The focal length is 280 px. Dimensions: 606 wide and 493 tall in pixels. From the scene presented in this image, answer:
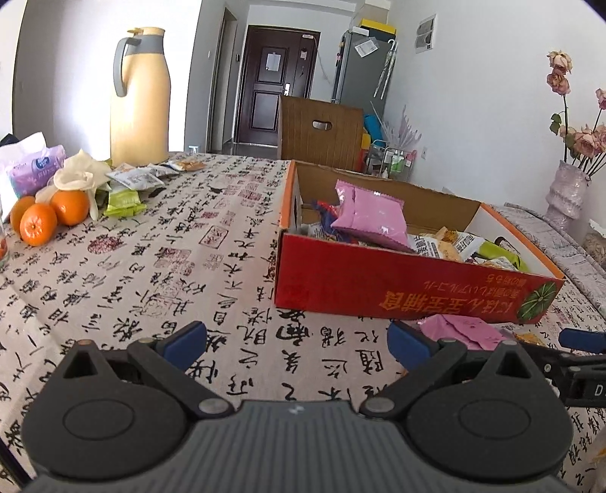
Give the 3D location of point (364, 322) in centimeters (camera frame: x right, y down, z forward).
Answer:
(5.5, 5.7, 22.6)

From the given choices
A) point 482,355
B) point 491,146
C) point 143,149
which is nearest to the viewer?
point 482,355

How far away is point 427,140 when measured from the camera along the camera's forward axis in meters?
1.718

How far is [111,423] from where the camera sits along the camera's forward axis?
0.143 feet

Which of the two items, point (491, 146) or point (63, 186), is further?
point (491, 146)

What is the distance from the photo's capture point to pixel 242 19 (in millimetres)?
3062

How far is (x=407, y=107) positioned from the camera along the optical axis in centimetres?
205.4

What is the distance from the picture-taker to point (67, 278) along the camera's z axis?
202mm

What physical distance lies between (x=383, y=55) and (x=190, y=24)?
76.33 inches

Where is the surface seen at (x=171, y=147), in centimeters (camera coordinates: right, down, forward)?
(-121.8, -102.8, 241.0)

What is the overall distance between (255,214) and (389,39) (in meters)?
3.096

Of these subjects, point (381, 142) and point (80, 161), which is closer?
point (80, 161)

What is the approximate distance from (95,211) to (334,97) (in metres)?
2.980

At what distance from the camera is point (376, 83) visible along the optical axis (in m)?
2.510

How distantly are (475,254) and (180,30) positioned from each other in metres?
2.822

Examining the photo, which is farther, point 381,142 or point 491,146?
point 381,142

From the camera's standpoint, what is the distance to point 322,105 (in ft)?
3.563

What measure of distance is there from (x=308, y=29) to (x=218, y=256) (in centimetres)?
472.8

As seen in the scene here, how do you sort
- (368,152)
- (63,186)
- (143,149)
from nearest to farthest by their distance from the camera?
(63,186) → (143,149) → (368,152)

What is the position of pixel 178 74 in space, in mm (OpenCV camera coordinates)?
(-1094, -1642, 2042)

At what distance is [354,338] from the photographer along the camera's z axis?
20.9cm

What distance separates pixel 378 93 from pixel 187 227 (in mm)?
2970

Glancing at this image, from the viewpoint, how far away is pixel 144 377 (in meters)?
0.072
